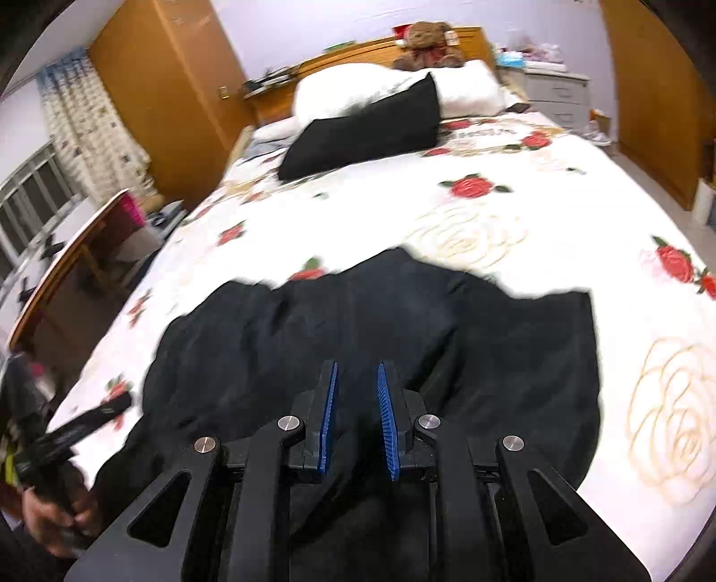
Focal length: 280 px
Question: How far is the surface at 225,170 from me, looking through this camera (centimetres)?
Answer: Roughly 124.9 cm from the viewpoint.

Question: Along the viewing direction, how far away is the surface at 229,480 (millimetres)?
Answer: Looks like 61 mm.

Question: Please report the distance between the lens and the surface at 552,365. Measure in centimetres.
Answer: I'd estimate 13.6 cm.

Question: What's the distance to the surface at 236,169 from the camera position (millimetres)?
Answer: About 1185 mm from the camera.

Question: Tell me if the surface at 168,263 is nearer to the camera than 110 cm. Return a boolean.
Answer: True

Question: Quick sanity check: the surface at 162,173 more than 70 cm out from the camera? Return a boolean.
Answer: True

